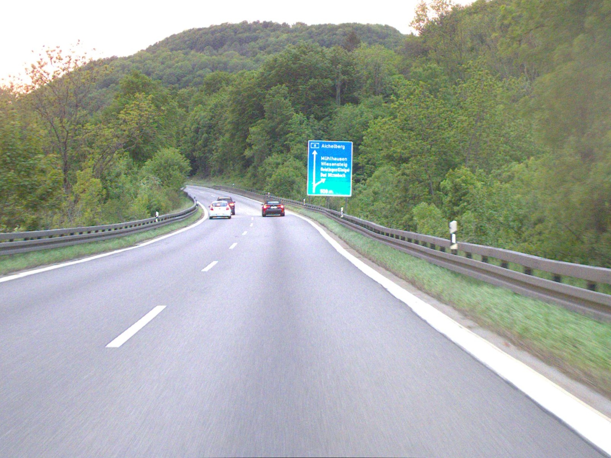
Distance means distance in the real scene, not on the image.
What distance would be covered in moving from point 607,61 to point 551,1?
11194 mm

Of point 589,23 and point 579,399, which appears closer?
point 579,399

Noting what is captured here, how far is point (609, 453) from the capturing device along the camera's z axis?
8.18 metres

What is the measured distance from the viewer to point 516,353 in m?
13.8

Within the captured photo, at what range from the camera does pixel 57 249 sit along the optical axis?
124 ft

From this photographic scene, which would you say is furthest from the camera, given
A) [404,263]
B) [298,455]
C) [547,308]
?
[404,263]

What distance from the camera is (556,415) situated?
9.75 m

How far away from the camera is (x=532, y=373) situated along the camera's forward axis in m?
12.1

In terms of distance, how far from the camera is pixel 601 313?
13.6 metres

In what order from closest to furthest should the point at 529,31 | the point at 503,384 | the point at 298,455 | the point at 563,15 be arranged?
1. the point at 298,455
2. the point at 503,384
3. the point at 563,15
4. the point at 529,31

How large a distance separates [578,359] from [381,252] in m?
27.0

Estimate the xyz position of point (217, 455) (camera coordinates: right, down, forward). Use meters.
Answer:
(-0.55, 1.39, 8.08)

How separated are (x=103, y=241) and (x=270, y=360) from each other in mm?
33595

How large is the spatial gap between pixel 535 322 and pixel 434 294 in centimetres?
833

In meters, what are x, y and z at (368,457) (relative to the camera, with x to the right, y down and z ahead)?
(0.39, 1.39, 8.00)

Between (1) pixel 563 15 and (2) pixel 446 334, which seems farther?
(1) pixel 563 15

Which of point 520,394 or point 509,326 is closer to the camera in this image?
point 520,394

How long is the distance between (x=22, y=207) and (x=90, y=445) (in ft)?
129

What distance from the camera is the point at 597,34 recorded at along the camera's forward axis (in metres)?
33.4

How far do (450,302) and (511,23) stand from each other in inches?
1003

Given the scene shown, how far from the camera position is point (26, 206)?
154ft

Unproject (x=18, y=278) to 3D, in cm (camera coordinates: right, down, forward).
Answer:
(-582, 101, 2654)

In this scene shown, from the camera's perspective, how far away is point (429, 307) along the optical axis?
785 inches
